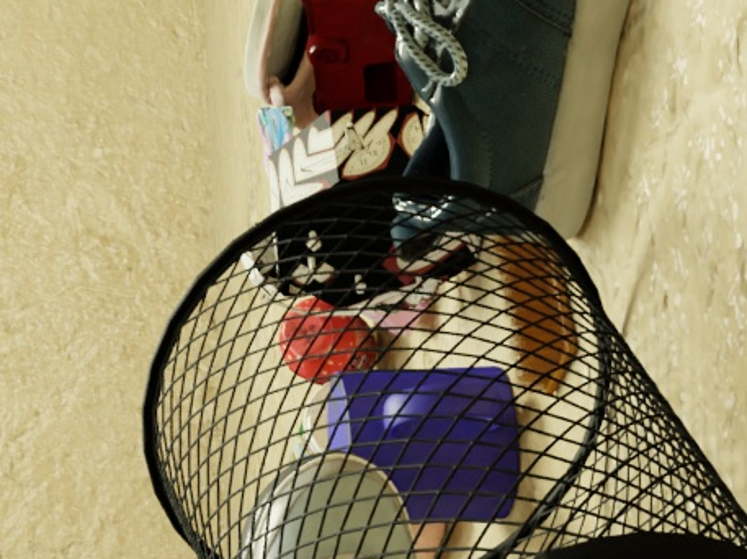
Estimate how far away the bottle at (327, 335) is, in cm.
105.6
